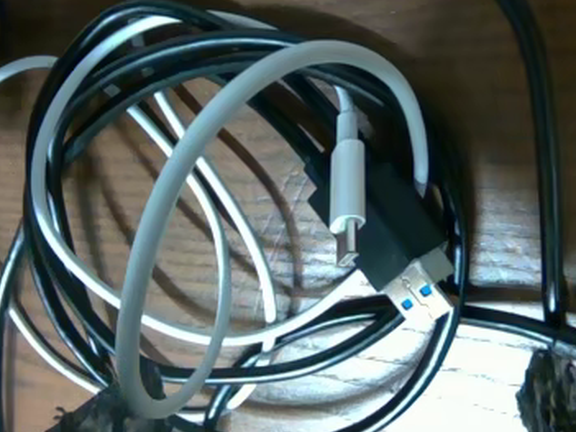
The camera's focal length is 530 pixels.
From this vantage point, how far off is point (13, 69)?
About 0.153 m
From this vantage point, how far off is point (445, 363)?
About 0.128 m
From this vantage point, how far off is point (509, 329)?
About 0.112 m
From this vantage point, how far off is point (166, 268)?
About 0.157 m
From this vantage point, how far off is point (335, 183)?
About 0.097 m
